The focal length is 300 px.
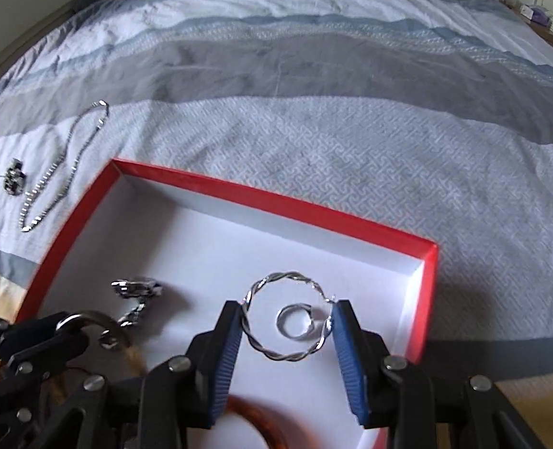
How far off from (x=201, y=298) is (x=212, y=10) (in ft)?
1.702

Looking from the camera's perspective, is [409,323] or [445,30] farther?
[445,30]

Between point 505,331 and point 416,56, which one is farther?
point 416,56

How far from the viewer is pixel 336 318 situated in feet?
0.362

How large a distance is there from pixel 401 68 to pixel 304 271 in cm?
23.7

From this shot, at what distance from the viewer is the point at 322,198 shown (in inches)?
6.96

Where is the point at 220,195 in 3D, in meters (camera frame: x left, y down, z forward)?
(0.031, -0.016, 0.159)

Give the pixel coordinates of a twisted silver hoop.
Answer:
(287, 358)

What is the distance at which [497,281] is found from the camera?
0.133m

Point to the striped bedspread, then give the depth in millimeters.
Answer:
(340, 100), 225 millimeters

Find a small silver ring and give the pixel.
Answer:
(294, 322)

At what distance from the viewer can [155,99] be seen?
260 mm

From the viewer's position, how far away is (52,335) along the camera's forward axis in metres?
0.121

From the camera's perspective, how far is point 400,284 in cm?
14.3

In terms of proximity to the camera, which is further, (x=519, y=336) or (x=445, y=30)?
(x=445, y=30)

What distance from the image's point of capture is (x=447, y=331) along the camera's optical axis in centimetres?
12.7

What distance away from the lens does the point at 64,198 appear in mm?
207

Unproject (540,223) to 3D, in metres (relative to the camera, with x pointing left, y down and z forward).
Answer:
(-0.186, -0.003, 0.145)

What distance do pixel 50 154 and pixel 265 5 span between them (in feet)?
1.376

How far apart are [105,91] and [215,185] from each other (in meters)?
0.282
